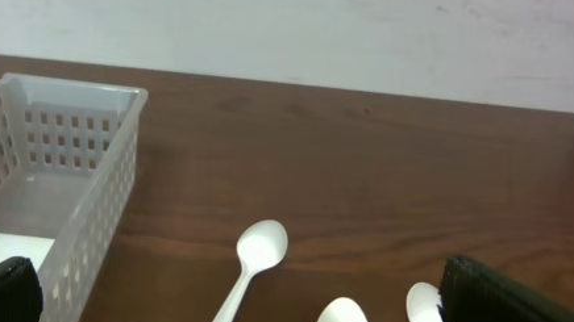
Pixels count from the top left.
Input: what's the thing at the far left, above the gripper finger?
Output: It's a white plastic basket with small holes in its sides.
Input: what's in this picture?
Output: A wrist camera view of a dark brown wooden surface with a white perforated basket, a white spoon and other white rounded pieces near the bottom edge, with dark gripper fingers at the sides.
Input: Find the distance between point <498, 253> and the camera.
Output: Roughly 15.5 in from the viewpoint.
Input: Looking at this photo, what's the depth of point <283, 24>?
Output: Close to 22.6 in.
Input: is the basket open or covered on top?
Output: open on top
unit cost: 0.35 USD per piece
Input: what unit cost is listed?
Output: The listed unit cost is 0.35 USD per piece.
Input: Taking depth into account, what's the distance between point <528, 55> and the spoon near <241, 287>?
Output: Roughly 21.7 in.
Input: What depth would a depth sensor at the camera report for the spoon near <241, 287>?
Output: Estimated at 12.1 in.
